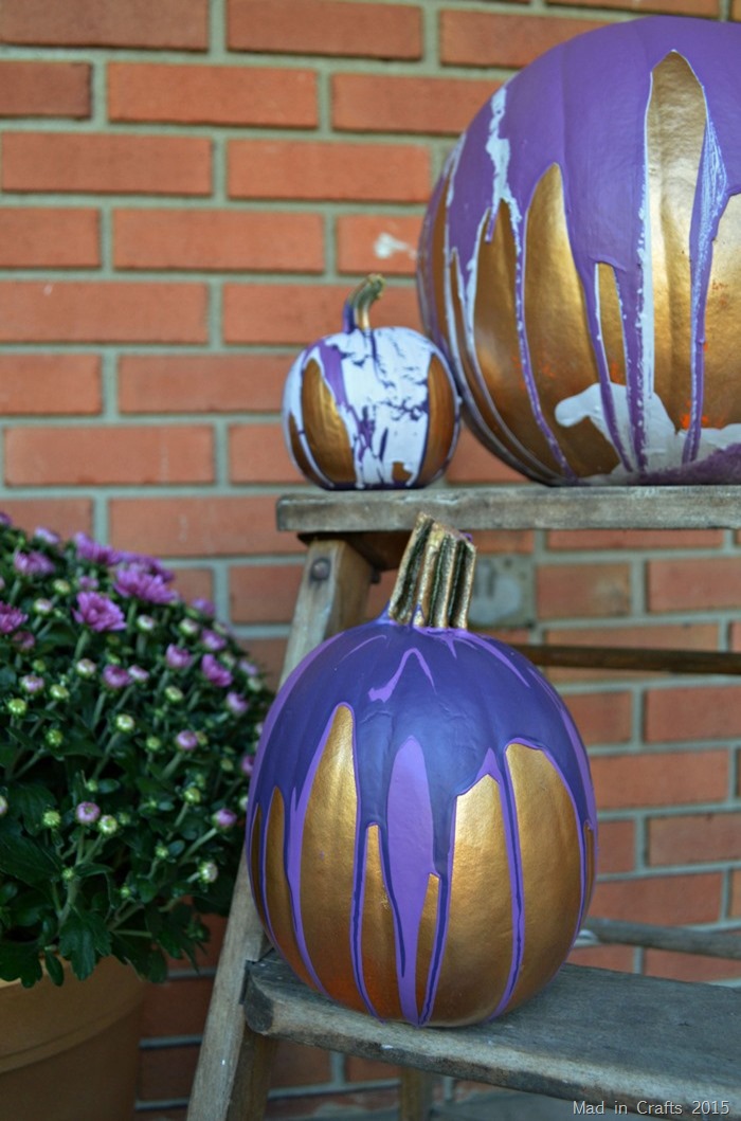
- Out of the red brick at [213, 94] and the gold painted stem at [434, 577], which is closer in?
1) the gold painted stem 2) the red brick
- 1)
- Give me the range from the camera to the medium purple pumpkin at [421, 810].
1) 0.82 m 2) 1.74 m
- 1)
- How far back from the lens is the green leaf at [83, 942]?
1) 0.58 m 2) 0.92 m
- 2)
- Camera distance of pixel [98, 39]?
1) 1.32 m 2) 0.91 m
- 1)
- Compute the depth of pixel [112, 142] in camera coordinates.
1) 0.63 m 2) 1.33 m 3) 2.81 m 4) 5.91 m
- 2)
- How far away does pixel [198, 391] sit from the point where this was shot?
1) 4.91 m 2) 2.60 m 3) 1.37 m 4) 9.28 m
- 3)
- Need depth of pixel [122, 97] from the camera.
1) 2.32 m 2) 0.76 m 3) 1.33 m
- 3)
